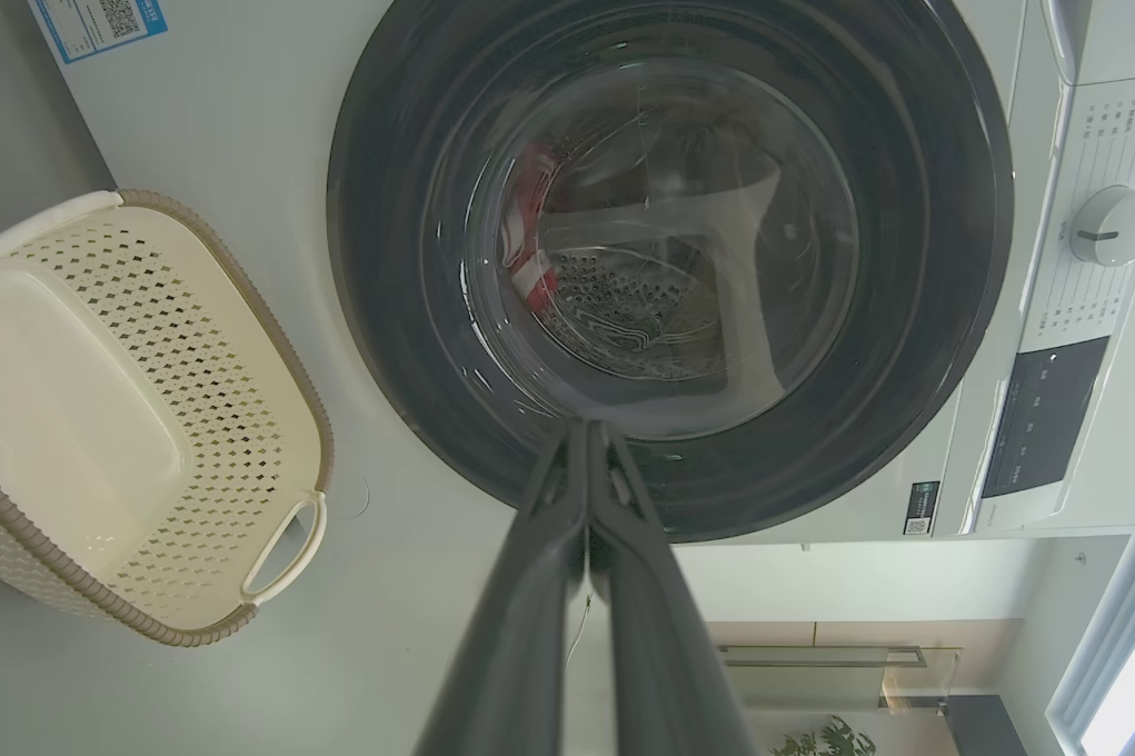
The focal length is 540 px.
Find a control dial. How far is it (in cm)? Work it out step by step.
Position in the image: (1121, 215)
Endpoints: (1103, 264), (1128, 187)
Size in pixels = sqrt((1128 - 1103)**2 + (264 - 187)**2) = 81 px
Physical size ~ 4.8 cm
Distance from the camera = focal length * physical size / size in pixels = 540 * 4.8 / 81 = 32.0 cm
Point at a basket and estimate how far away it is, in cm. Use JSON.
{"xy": [108, 437], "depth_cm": 43.3}
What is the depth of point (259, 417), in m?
0.451
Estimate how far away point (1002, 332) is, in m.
0.382
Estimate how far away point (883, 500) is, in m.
0.464
